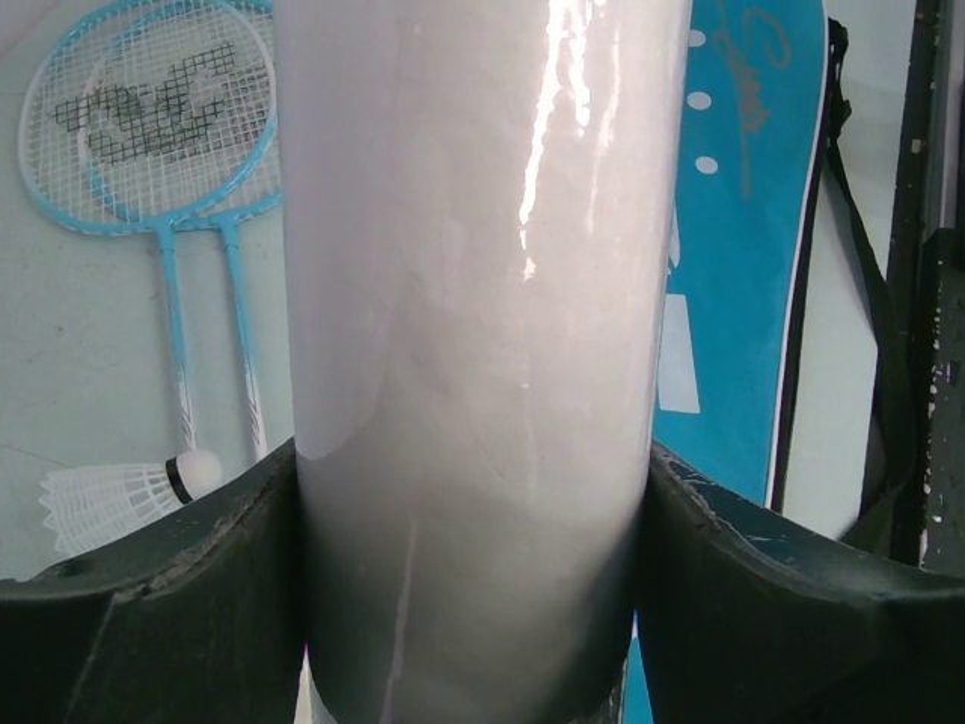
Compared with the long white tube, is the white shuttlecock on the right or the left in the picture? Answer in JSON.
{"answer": "left"}
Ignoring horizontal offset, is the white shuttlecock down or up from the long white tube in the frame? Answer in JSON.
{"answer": "down"}
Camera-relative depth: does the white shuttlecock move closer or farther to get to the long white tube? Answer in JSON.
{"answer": "closer"}
